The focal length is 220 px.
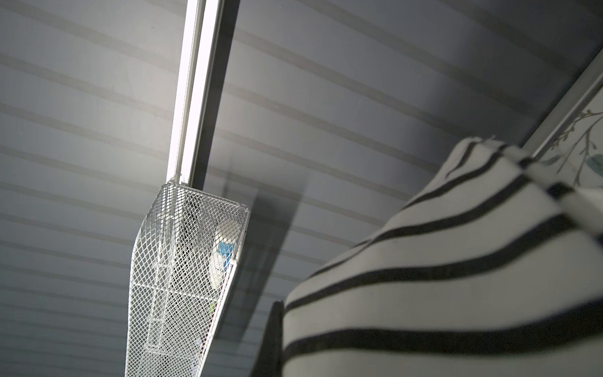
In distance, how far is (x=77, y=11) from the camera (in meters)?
0.228

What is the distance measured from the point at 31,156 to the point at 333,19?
16.91 inches

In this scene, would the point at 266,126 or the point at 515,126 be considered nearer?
the point at 266,126

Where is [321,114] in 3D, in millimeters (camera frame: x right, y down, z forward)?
(26, -94, 303)

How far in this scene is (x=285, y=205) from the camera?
36.2cm

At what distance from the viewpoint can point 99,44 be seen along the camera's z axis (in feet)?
0.793

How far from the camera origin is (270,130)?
0.306 metres

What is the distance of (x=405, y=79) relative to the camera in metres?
0.292

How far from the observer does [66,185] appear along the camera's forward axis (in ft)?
1.010

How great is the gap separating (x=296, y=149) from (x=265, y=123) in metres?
0.055

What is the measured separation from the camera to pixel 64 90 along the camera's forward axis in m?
0.257

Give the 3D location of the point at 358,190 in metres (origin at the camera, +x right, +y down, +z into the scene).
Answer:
(0.090, 0.003, 0.360)

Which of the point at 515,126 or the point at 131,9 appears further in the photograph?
the point at 515,126

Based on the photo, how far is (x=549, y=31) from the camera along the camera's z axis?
283 millimetres

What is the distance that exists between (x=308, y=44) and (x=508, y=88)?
0.896 ft

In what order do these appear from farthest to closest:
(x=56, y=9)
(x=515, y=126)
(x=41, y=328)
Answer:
(x=41, y=328), (x=515, y=126), (x=56, y=9)

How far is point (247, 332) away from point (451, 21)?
2.038 ft

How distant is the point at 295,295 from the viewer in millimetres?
89

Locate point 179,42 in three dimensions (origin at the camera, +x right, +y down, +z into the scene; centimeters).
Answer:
(-14.0, -15.6, 24.9)

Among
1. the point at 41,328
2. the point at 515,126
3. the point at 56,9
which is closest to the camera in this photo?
the point at 56,9

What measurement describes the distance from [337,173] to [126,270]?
405mm

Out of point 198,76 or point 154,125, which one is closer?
point 198,76

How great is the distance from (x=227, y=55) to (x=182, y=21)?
5.5cm
